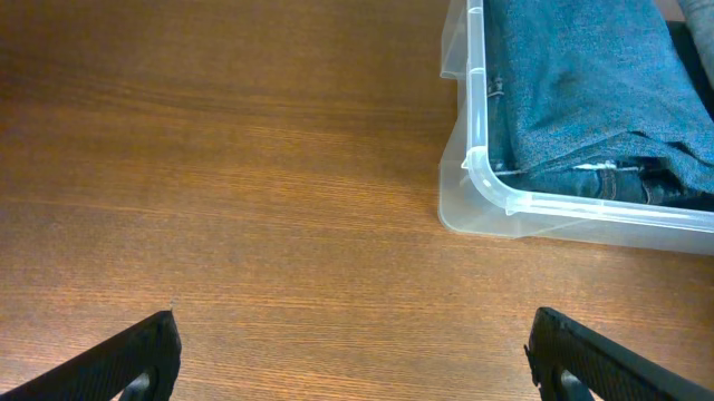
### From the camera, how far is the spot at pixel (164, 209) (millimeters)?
I'd estimate 320 millimeters.

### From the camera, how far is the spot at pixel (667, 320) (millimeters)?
I'd estimate 319 millimeters.

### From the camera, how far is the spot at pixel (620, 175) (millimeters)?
I'd estimate 256 millimeters.

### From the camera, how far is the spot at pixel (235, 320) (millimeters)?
I'd estimate 295 millimeters.

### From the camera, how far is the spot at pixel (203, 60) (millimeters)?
I'd estimate 373 millimeters.

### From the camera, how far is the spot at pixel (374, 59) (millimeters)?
I'd estimate 388 millimeters.

